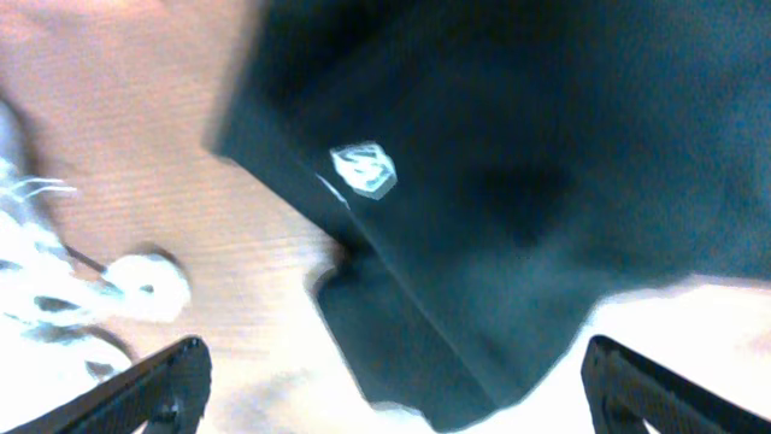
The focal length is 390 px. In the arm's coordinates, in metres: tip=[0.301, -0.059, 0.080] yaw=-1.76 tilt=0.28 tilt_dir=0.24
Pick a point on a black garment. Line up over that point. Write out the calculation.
Black garment: pixel (566, 116)
Going straight down, the gripper lands at: (407, 263)
Gap right in the image ≈ 0.062 m
Gap up in the image ≈ 0.061 m
Image right, in the arm's axes = (cos(yaw), sin(yaw)) = (cos(-1.76), sin(-1.76)) = (-0.188, -0.982)
Image up, in the arm's axes = (-sin(yaw), cos(yaw)) = (0.982, -0.188)
Move = gap right · image right + gap up · image up = 0.062 · (-0.188, -0.982) + 0.061 · (0.982, -0.188) = (0.048, -0.072) m
Goal = tip + move = (0.301, -0.059) + (0.048, -0.072) = (0.349, -0.131) m
Distance to move = √(0.048² + (-0.072)²) = 0.087 m
Lined up to begin with (within 0.02 m)? 0.087 ≥ 0.02, so no
